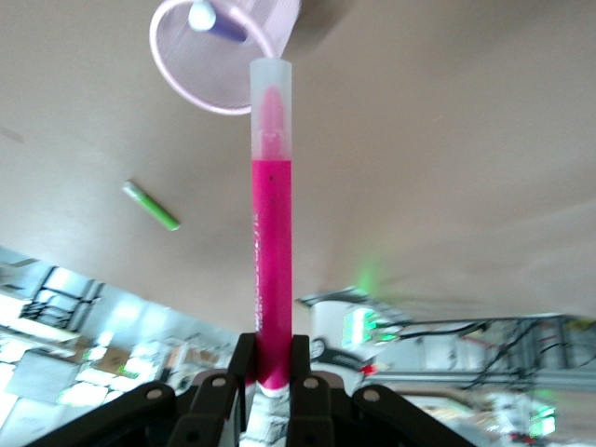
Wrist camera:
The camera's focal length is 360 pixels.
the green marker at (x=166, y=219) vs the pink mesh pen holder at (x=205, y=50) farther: the green marker
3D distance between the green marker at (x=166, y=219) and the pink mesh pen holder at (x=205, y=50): 431 mm
